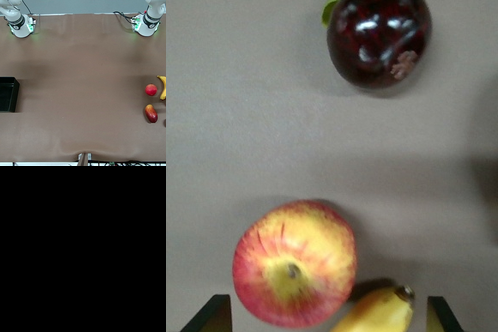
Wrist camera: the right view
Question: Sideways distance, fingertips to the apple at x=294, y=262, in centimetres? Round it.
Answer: Left 2 cm.

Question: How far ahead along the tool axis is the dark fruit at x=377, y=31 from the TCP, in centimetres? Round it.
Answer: Roughly 3 cm.

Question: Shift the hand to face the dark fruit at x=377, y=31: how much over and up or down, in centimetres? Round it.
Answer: Right 3 cm, then up 15 cm.

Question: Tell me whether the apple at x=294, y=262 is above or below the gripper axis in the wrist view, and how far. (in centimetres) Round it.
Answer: Up 2 cm.

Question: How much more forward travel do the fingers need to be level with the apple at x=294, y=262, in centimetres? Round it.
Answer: Roughly 2 cm.

